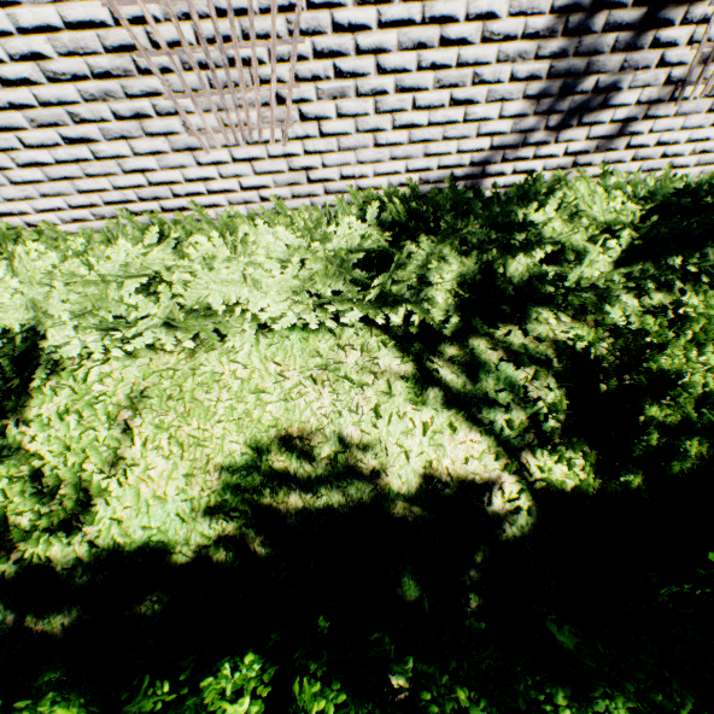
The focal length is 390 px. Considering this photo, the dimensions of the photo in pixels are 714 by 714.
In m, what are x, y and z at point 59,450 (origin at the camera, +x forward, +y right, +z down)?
(2.93, -2.30, 0.72)

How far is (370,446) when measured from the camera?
312 centimetres

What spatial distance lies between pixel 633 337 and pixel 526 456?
4.65ft

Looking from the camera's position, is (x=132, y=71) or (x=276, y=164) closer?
(x=132, y=71)

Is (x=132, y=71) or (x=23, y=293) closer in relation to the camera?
(x=132, y=71)

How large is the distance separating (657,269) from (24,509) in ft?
17.4

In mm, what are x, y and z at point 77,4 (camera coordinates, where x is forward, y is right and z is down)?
(1905, -1427, -1802)

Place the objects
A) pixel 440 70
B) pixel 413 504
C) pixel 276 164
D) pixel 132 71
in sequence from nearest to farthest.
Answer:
pixel 132 71, pixel 440 70, pixel 276 164, pixel 413 504

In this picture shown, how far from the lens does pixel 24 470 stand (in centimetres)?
297

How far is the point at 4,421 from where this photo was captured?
3.07 meters

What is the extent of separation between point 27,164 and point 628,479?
5.04 meters

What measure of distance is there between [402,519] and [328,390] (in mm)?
1148

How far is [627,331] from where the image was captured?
3.29 meters

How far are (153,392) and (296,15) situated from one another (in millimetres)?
2788

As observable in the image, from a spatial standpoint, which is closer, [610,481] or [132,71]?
[132,71]

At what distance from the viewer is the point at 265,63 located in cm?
225

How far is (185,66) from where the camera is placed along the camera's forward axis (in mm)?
2201

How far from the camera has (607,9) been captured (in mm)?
2301

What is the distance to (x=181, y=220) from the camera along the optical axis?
9.80ft

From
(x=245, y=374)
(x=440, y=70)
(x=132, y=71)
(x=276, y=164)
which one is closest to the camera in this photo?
(x=132, y=71)

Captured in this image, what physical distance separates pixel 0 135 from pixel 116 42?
3.34ft

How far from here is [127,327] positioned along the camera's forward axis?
2740mm

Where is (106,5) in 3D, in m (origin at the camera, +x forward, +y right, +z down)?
(1.91, -1.28, -1.80)
